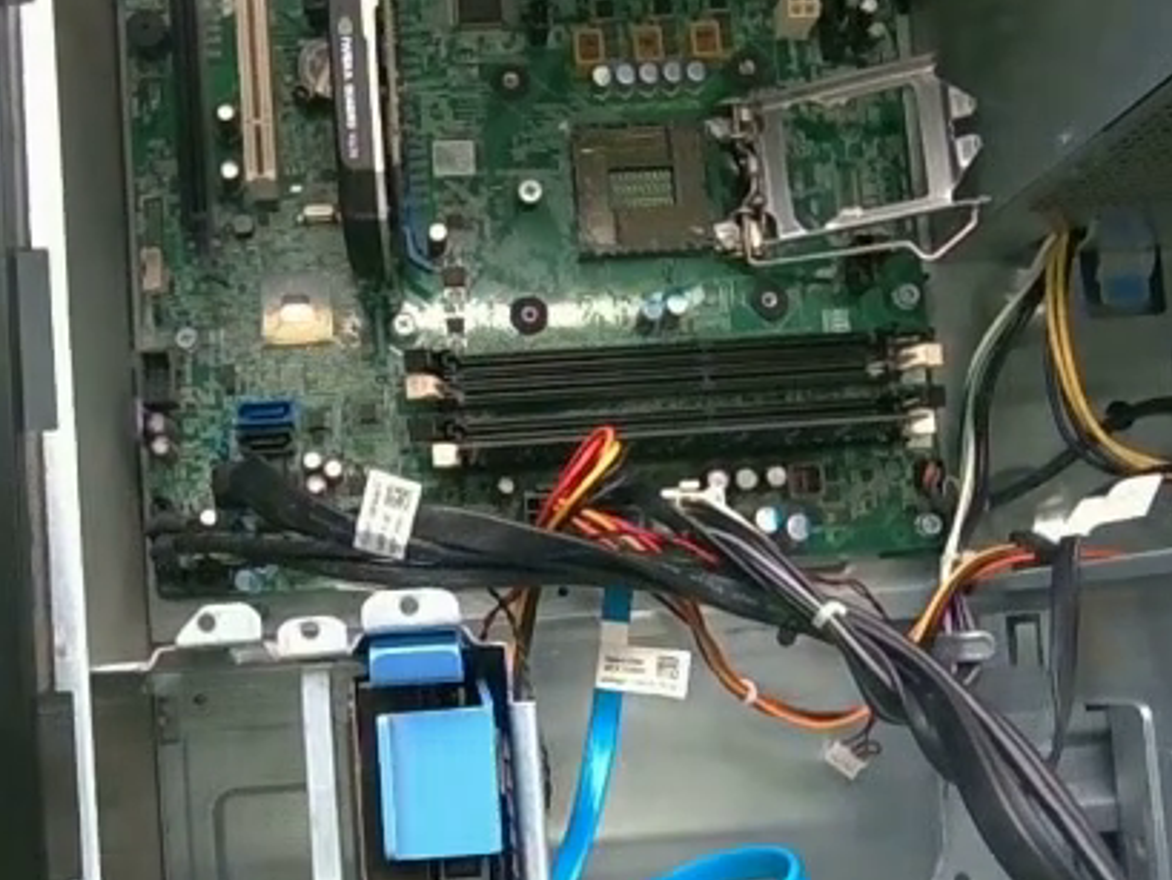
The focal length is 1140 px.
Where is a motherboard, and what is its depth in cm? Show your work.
Location: (511, 176)
Endpoints: (136, 225), (886, 225)
Size in the image = 886 - 136 = 750 px
Real size ≈ 22.9 cm
Depth = focal length · real size / size in the image = 1140 · 22.9 / 750 = 34.8 cm
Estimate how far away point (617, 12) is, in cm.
35.6
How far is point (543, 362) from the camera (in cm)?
34.3
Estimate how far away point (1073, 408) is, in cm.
32.5
